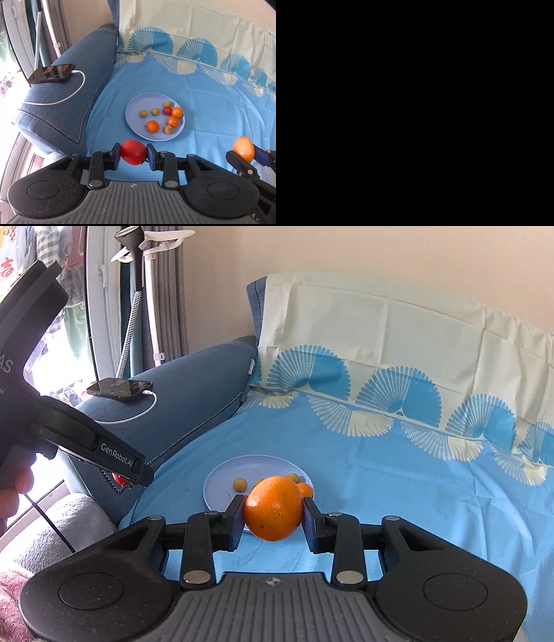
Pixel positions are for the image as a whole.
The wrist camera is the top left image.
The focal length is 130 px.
Along the camera's viewing axis, the little red fruit at pixel (167, 110) is 0.432m out.
Comparing how far the pale blue plate at pixel (136, 107) and the black phone at pixel (51, 73) are from the camera, the farther is the pale blue plate.
The camera is separated from the red tomato at pixel (133, 151) by 0.129m.
The z-distance from the camera to pixel (105, 155) is 0.102m.
Seen from the camera, pixel (146, 31) lies at a depth of 0.593m.
The straight-line distance between the little red fruit at pixel (167, 110) and the black phone at pixel (51, 73) is 0.394m.
Pixel (232, 152) sits 0.126m from the camera.
